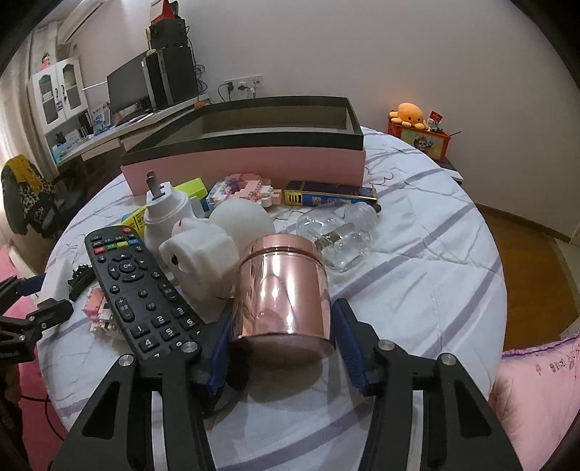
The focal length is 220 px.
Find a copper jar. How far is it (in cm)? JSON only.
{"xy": [282, 301], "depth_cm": 8.7}
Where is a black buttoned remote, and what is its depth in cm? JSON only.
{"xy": [156, 319], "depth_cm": 9.5}
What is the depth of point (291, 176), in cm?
19.3
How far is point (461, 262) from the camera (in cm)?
12.9
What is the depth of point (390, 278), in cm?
12.8
